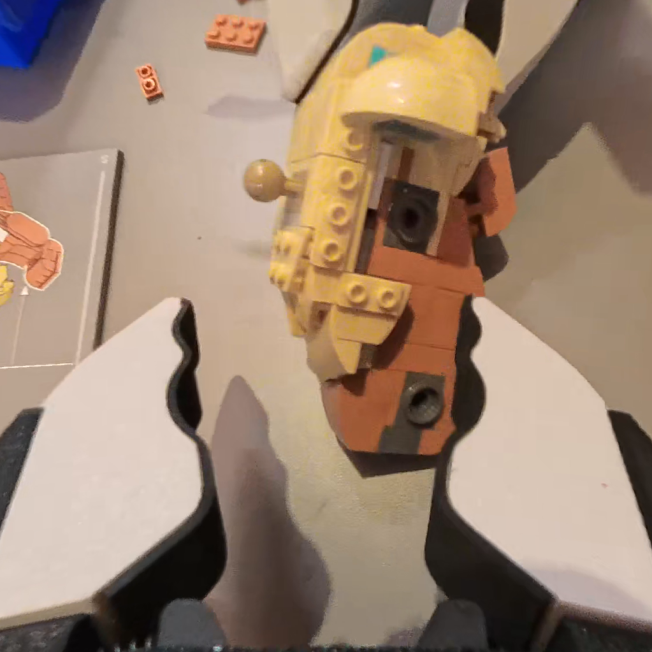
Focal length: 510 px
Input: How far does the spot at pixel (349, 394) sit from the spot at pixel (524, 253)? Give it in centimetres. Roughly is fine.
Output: 9 cm.
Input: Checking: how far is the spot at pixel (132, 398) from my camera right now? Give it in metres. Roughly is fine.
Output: 0.09 m.
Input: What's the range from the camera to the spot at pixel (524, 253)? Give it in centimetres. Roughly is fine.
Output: 18 cm.
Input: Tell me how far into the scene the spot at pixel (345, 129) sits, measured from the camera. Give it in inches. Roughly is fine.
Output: 5 in.
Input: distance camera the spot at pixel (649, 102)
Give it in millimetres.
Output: 201 mm.
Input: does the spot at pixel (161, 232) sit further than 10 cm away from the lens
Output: Yes.
